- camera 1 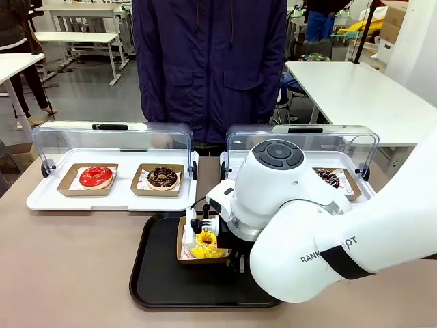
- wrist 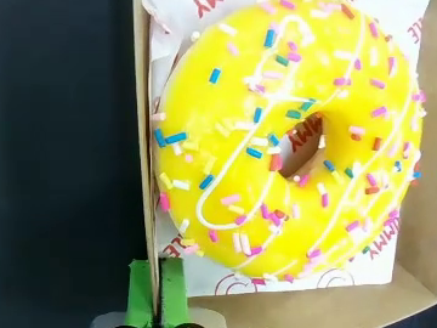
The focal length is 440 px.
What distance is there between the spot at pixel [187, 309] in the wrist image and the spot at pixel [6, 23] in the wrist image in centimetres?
10.4
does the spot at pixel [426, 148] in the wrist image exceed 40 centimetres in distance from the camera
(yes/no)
no
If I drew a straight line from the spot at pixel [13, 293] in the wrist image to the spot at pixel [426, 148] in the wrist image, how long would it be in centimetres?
17.0
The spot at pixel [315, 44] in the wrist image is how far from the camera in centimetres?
10.8
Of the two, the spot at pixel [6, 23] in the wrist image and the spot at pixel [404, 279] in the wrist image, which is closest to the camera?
spot at pixel [6, 23] in the wrist image
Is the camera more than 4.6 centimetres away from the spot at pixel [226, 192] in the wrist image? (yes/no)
yes
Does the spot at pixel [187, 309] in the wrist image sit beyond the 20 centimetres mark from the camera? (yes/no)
no
